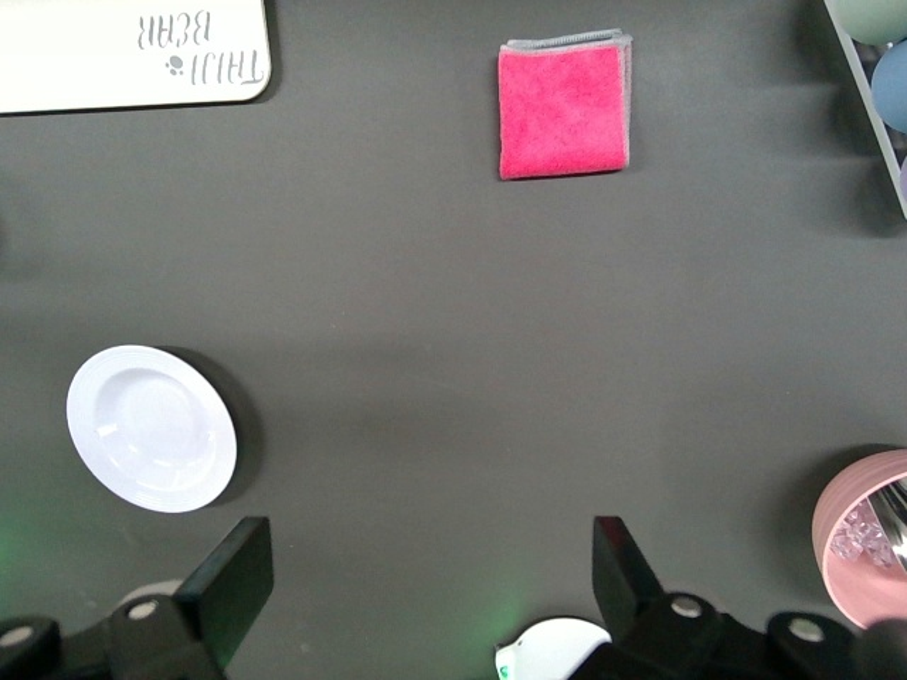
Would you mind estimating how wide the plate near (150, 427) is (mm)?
I'd put it at 221 mm.

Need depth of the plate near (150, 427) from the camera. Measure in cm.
Estimated at 68.1 cm.

